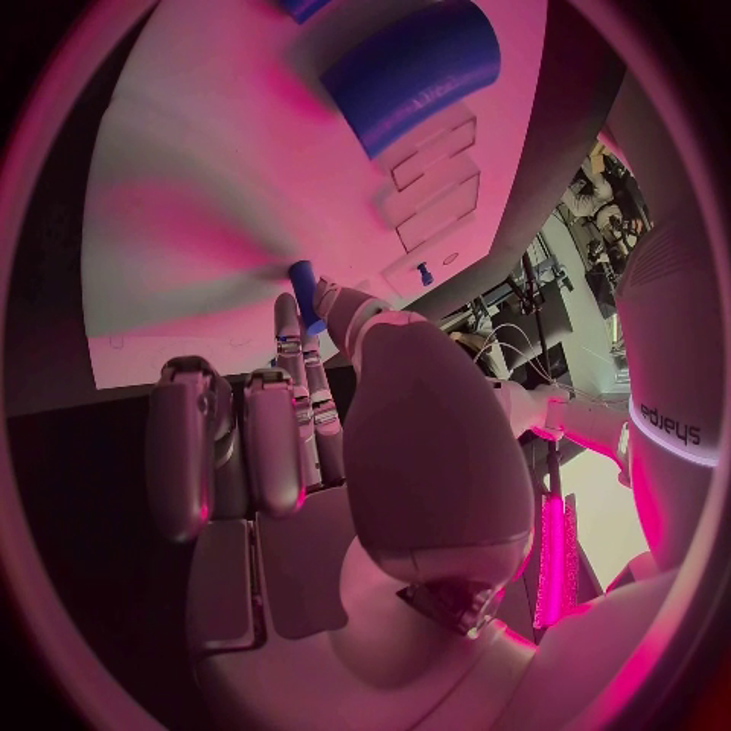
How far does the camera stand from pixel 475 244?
0.23 m

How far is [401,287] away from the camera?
0.25 metres

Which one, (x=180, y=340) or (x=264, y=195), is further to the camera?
(x=180, y=340)

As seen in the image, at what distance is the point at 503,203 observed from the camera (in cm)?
16.6

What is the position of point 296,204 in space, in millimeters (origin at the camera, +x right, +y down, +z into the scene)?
(-35, -71, 97)

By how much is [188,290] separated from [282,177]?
8.3 cm

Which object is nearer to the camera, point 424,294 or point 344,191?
point 344,191

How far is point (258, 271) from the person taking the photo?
126 mm

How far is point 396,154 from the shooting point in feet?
0.28

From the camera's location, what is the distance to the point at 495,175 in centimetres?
12.5

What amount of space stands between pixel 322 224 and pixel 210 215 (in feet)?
0.22

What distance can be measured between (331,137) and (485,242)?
26.5 centimetres

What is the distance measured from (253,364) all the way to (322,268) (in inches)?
6.38

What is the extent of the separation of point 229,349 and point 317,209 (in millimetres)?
154

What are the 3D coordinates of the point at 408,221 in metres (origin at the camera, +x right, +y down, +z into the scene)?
(0.032, -0.075, 0.120)

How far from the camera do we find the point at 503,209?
177 millimetres

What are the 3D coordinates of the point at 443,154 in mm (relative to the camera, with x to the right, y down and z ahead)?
(47, -94, 85)

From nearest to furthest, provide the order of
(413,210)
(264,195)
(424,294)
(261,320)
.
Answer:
(264,195), (413,210), (261,320), (424,294)

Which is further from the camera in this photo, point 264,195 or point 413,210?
point 413,210

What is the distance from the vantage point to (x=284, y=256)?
12.7cm

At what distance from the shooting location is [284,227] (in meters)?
0.11

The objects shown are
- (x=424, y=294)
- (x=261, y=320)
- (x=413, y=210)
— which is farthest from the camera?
(x=424, y=294)

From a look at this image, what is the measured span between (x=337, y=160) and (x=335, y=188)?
15mm
